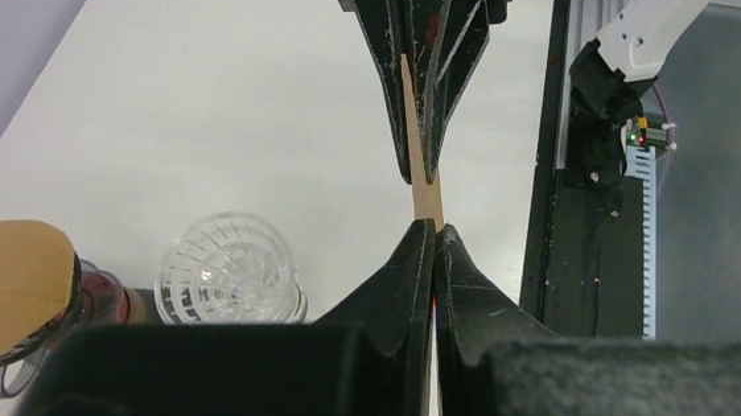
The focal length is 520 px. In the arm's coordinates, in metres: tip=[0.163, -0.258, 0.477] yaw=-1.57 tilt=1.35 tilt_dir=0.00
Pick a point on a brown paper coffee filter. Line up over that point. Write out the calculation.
Brown paper coffee filter: at (36, 252)
Spot straight below the gripper: (438, 385)
Gap right in the picture ≈ -0.299 m
Gap up in the picture ≈ 0.068 m
Picture right, in the arm's axes = (cos(yaw), sin(yaw)) = (cos(-1.57), sin(-1.57)) = (0.001, -1.000)
Picture up, in the arm's axes = (-sin(yaw), cos(yaw)) = (1.000, 0.001)
Move = gap right · picture right + gap up · picture up = -0.299 · (0.001, -1.000) + 0.068 · (1.000, 0.001) = (0.068, 0.299) m
Target = tip + move = (0.163, -0.258) + (0.068, 0.299) = (0.231, 0.041) m
Distance to move = √(0.068² + 0.299²) = 0.307 m
Lined up already (within 0.02 m)? 0.307 ≥ 0.02, so no
